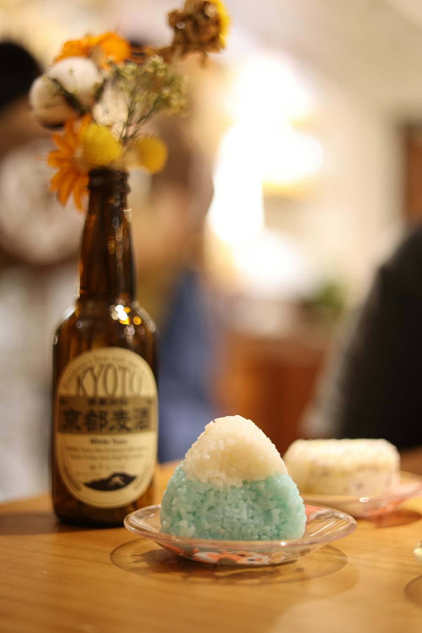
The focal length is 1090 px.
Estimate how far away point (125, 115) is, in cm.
72.5
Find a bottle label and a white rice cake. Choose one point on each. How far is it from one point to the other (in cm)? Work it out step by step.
Bottle label: at (107, 427), depth ≈ 68.3 cm
White rice cake: at (343, 466), depth ≈ 70.2 cm
Difference in the image plane ≈ 15.3 cm
Depth difference = 70.2 - 68.3 = 1.9 cm
Distance = √(difference in the image plane² + depth difference²) = √(15.3² + 1.9²) = 15.4 cm
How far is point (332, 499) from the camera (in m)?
0.683
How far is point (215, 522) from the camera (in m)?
0.589
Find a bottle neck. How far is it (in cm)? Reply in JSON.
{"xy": [107, 242], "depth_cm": 72.2}
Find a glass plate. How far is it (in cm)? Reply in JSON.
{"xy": [246, 550], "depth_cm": 57.0}
